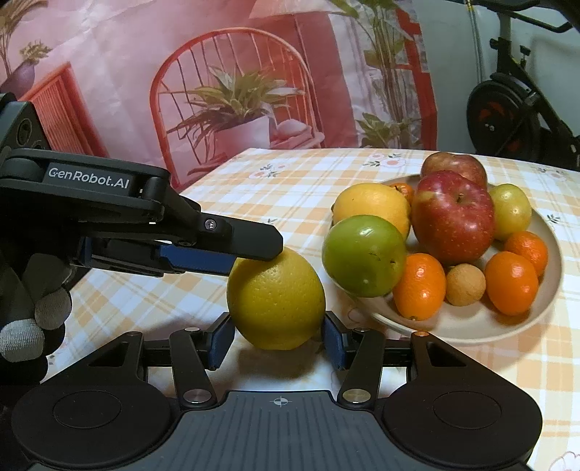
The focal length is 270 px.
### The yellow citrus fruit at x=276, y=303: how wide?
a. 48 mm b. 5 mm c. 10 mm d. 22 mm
a. 48 mm

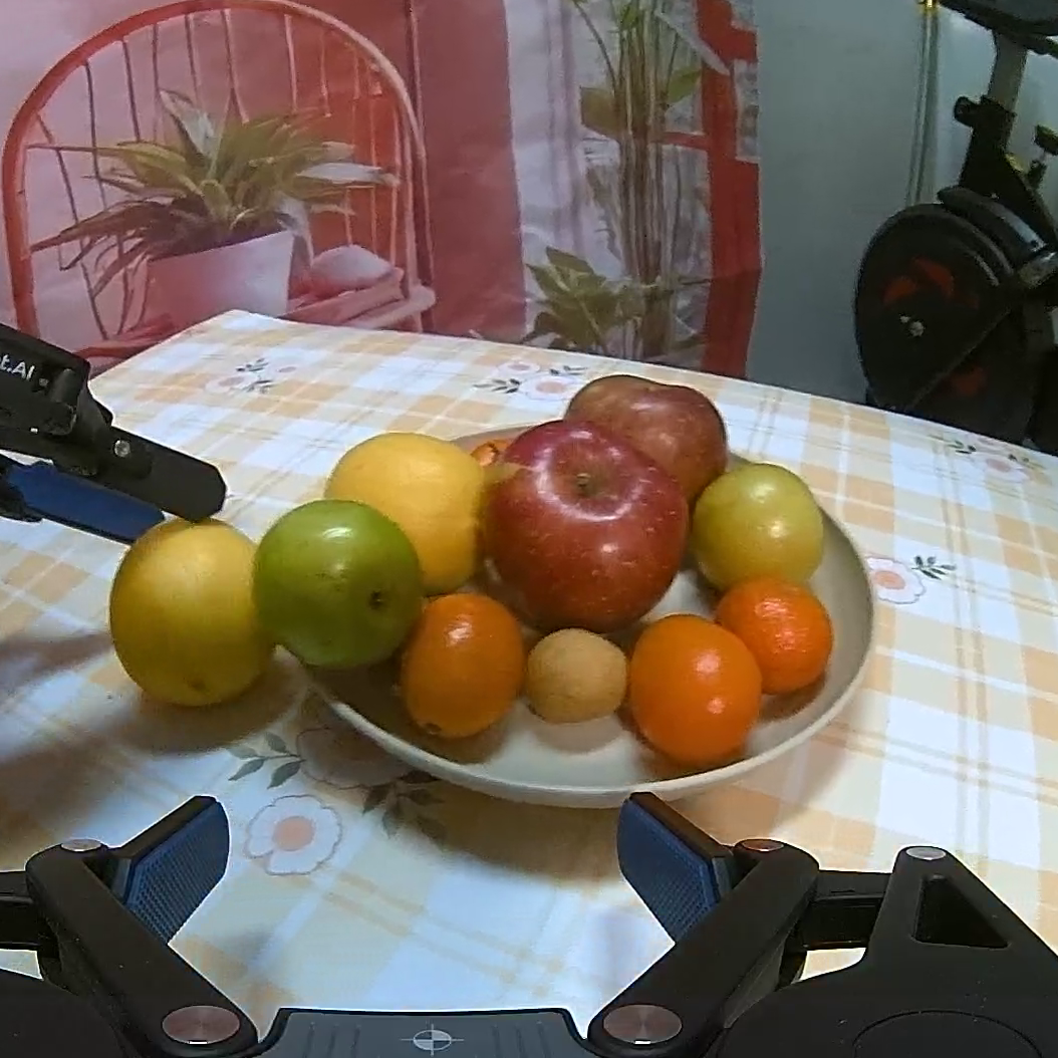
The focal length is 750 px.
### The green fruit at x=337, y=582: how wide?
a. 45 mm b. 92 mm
a. 45 mm

